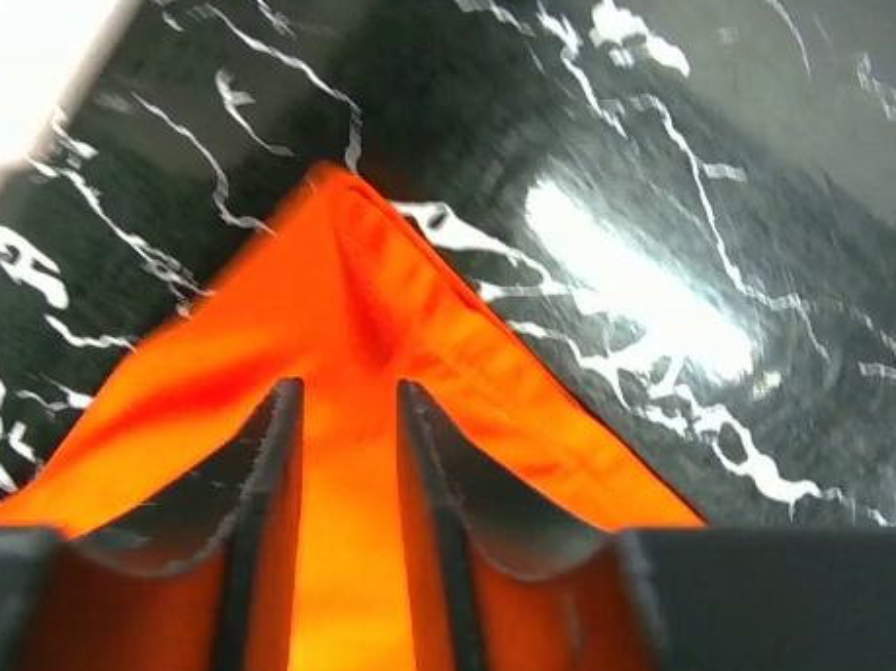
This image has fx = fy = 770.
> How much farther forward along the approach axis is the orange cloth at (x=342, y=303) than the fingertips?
62 mm.
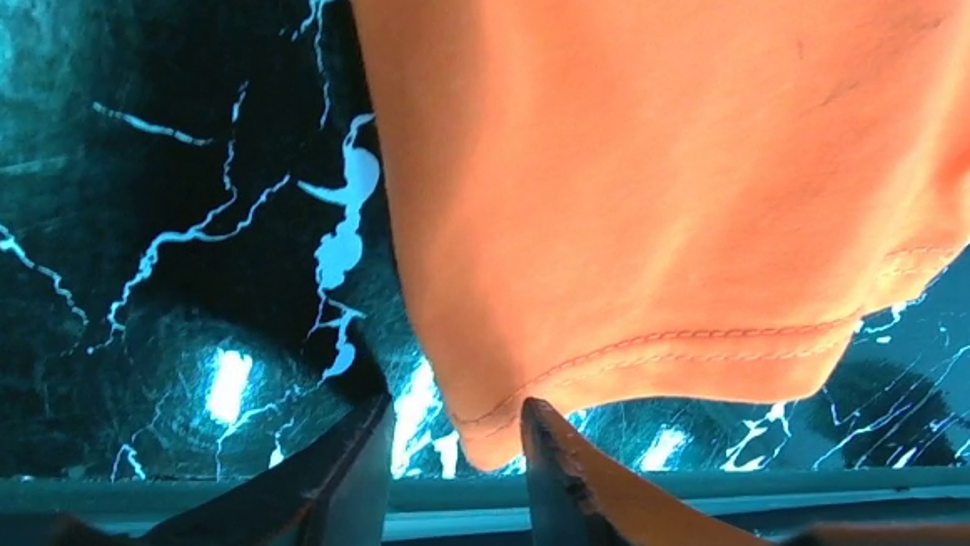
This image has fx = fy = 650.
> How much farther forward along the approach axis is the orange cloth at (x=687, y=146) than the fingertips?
27 mm.
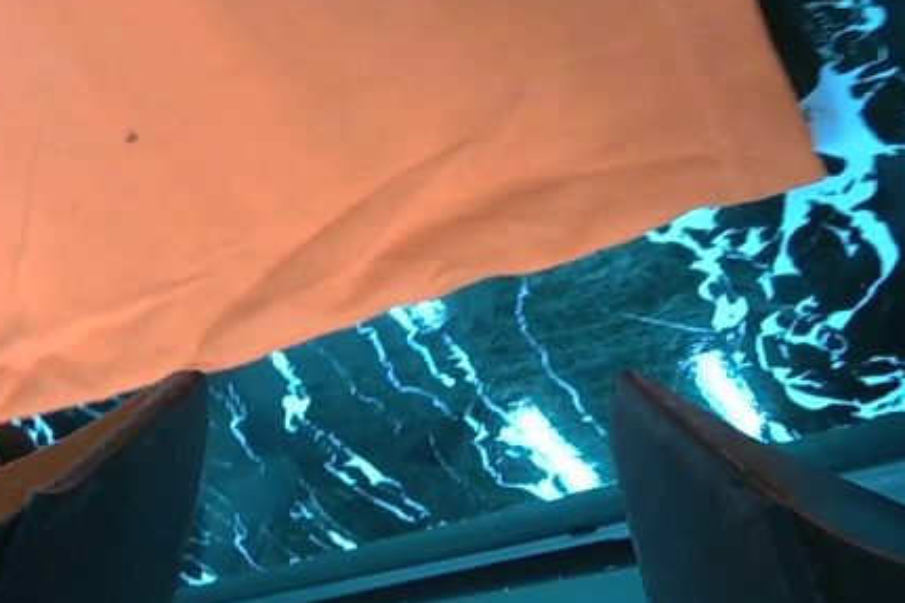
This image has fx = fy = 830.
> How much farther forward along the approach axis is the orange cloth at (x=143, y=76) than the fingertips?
108 mm.
